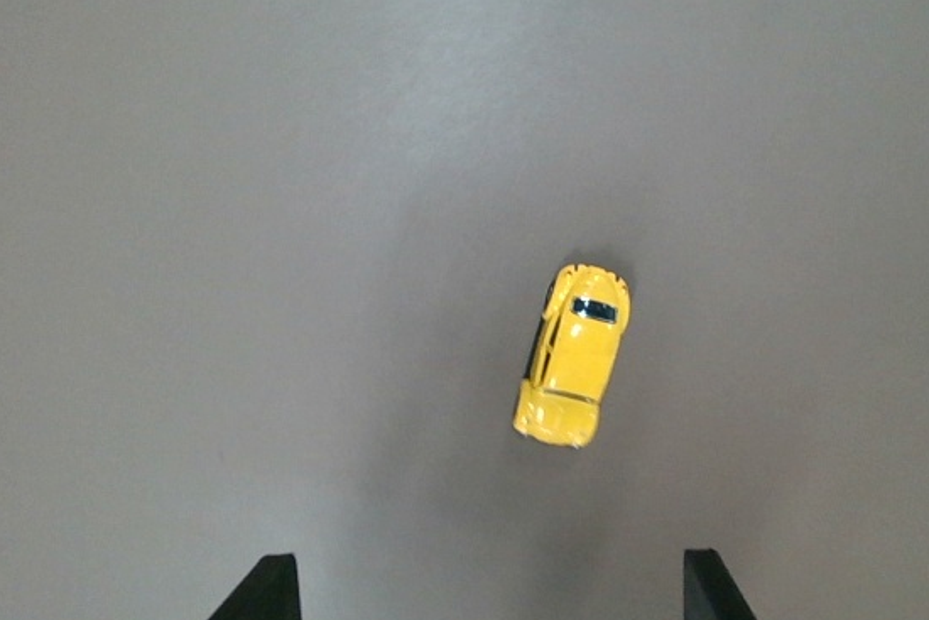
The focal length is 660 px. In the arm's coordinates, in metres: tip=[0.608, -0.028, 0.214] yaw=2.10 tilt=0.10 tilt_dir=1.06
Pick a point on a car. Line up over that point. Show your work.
Car: pixel (573, 353)
Spot straight below the gripper: (494, 344)
Offset right in the image ~ 0.044 m
Offset up in the image ~ 0.000 m
Image right, in the arm's axes = (cos(yaw), sin(yaw)) = (cos(2.10), sin(2.10)) = (-0.505, 0.863)
Image up, in the arm's axes = (-sin(yaw), cos(yaw)) = (-0.863, -0.505)
Move = offset right * image right + offset up * image up = 0.044 * (-0.505, 0.863) + 0.000 * (-0.863, -0.505) = (-0.022, 0.038) m
Goal = tip + move = (0.608, -0.028) + (-0.022, 0.038) = (0.586, 0.010) m
Distance to move = sqrt((-0.022)**2 + 0.038**2) = 0.044 m
Lined up already (within 0.02 m)? 0.044 >= 0.02, so no
